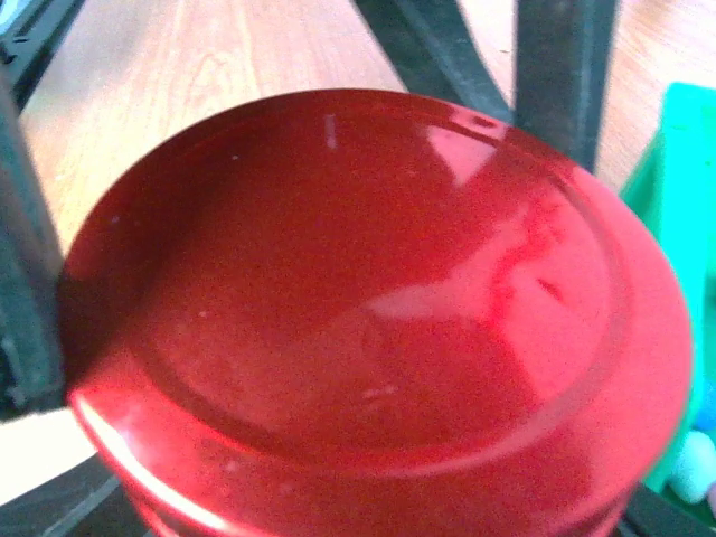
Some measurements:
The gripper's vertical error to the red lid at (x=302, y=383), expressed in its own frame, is 4.3 cm up.
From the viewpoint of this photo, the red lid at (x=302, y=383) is 4.2 cm away.
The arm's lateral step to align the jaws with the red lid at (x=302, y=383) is 0.6 cm left.
